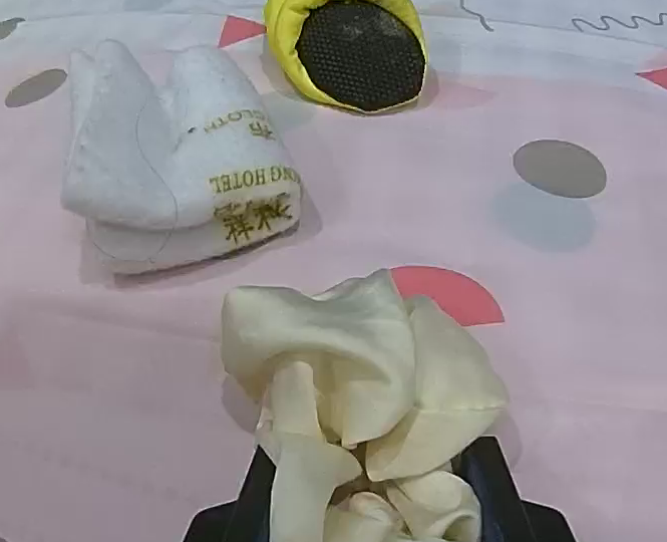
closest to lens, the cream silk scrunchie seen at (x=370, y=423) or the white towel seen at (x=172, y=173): cream silk scrunchie
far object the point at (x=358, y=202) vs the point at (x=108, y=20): point at (x=108, y=20)
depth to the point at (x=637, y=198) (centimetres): 17.5
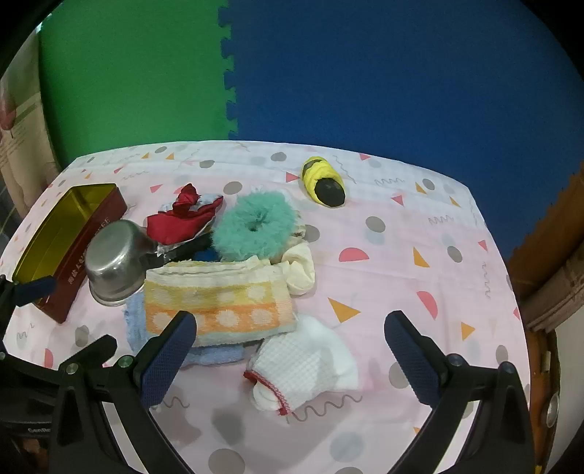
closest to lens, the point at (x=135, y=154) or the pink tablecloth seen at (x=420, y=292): pink tablecloth seen at (x=420, y=292)
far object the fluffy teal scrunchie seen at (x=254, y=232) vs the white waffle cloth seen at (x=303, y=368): fluffy teal scrunchie
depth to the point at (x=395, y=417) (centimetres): 15.0
